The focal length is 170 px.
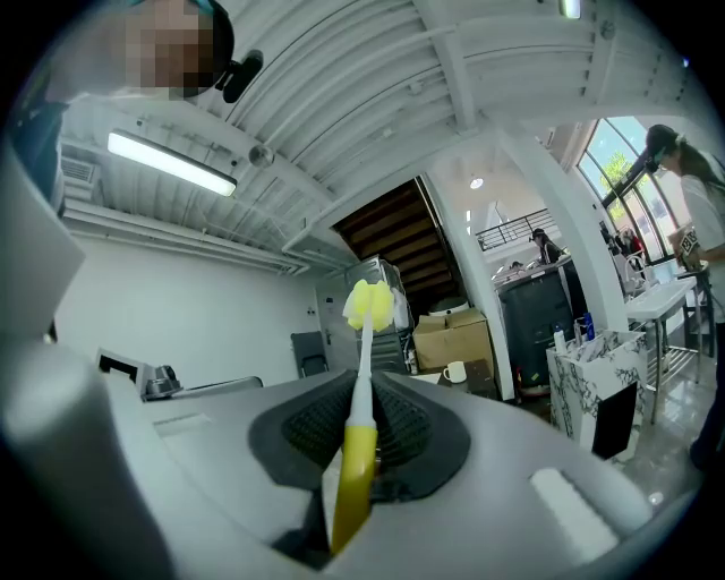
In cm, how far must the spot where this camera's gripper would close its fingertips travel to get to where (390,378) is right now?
2.5

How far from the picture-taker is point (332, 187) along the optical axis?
1.812 m

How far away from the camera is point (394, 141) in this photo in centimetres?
135.0

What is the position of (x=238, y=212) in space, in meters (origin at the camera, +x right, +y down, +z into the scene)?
(-1.593, -0.947, 1.756)

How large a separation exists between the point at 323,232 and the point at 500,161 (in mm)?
3389

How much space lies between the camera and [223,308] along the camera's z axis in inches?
74.52

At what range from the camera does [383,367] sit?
1.584m

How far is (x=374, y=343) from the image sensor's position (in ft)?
5.490

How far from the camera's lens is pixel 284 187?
1639 millimetres

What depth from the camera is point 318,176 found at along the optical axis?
5.319 ft

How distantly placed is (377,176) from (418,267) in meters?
1.705

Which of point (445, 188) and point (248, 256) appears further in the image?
point (248, 256)

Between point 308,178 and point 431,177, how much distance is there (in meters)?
1.251

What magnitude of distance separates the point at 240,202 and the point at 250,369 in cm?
208.6

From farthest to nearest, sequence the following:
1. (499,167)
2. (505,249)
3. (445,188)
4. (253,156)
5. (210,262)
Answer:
(505,249) → (499,167) → (210,262) → (445,188) → (253,156)

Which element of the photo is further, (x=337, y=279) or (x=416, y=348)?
(x=337, y=279)

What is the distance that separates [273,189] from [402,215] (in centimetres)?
158.6

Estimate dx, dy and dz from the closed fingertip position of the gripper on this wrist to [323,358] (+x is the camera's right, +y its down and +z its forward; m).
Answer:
(-0.723, 1.188, 2.706)

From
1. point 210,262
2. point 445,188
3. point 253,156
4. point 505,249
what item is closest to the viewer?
point 253,156

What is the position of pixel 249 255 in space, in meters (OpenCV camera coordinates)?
(-1.675, -0.468, 2.183)

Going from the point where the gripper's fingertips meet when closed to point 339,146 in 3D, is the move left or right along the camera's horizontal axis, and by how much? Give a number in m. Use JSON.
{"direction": "left", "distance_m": 0.238}

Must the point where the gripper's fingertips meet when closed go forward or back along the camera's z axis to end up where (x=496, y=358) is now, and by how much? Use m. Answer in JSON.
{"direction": "forward", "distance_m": 0.940}

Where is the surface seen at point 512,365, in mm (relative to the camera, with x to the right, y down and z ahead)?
(1256, 664, 1112)

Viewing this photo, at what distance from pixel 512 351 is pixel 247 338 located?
3.008 m

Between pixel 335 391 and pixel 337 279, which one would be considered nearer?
pixel 335 391

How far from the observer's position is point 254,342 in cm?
208.9

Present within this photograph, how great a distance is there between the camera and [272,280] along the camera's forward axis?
2.731 metres
